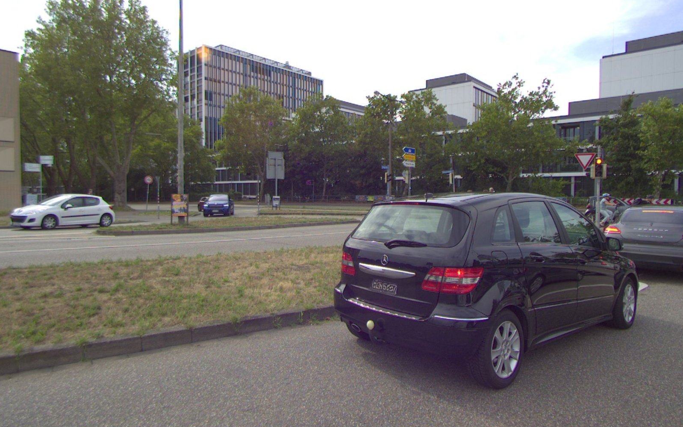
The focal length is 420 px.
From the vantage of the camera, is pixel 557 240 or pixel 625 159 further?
pixel 625 159

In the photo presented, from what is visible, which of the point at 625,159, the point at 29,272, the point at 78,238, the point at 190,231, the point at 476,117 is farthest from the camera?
the point at 476,117

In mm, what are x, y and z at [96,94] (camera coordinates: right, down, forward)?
(-23136, -10760, 38721)

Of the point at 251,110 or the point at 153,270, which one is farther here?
the point at 251,110

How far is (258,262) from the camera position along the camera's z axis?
293 inches

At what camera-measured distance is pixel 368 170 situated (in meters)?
53.2

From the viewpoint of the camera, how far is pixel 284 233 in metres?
14.1

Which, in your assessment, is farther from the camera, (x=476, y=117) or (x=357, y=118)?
(x=357, y=118)

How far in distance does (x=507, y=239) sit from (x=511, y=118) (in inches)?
1641

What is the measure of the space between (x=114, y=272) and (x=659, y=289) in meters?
8.74

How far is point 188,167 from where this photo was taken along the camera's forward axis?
253 ft

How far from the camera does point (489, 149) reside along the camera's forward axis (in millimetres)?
43180

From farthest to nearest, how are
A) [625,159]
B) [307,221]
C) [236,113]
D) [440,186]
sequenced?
[236,113] → [440,186] → [625,159] → [307,221]

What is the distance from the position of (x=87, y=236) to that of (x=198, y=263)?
755 cm

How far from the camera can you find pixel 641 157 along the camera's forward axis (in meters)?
37.2

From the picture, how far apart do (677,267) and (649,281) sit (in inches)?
33.2

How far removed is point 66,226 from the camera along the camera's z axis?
1684 centimetres

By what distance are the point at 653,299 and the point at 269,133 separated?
5733cm

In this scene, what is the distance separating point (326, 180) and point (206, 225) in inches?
1608

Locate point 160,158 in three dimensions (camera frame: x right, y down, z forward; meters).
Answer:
(-30.95, -8.96, 70.68)

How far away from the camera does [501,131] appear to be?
136ft

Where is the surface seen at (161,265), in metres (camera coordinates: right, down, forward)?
(-2.81, 0.77, 6.50)

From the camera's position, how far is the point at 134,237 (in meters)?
12.3
